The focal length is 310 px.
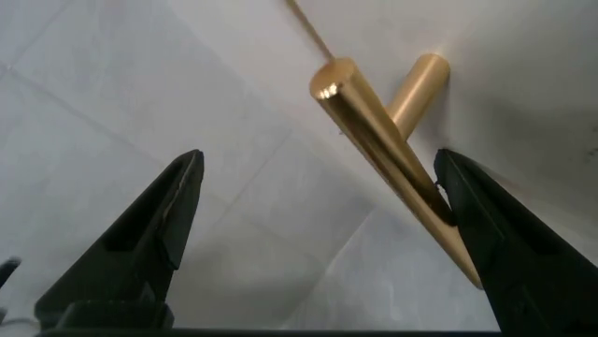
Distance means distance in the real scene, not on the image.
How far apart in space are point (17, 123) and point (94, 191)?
13.5 centimetres

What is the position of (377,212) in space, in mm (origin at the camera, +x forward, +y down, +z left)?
(815, 120, -207)

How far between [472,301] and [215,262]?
521mm

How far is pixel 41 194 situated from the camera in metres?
0.452

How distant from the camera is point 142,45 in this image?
0.433m

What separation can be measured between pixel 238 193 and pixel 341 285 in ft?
1.256

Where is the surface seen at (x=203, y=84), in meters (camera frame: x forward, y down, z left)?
(0.491, -0.132, 0.154)

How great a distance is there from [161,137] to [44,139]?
0.152 m

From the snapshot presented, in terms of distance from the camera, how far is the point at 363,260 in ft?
2.570

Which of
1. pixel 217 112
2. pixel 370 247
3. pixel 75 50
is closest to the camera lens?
pixel 75 50

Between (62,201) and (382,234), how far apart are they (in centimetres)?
67.5

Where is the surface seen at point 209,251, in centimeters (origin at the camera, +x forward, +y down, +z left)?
(62.6, 17.3, 18.3)

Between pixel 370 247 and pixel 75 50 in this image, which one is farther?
pixel 370 247

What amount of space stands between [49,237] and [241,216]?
12.40 inches

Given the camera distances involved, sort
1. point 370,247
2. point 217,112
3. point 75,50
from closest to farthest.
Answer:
point 75,50, point 217,112, point 370,247

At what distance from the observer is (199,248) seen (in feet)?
2.006

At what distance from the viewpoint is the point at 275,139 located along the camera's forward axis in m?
0.590

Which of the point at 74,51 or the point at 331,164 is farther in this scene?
the point at 331,164

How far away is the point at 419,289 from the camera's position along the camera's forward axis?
666 mm

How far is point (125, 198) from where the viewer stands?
0.508m

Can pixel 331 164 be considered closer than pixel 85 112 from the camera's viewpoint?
No

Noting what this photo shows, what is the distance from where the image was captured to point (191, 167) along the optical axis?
11.2cm

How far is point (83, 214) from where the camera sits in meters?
0.489
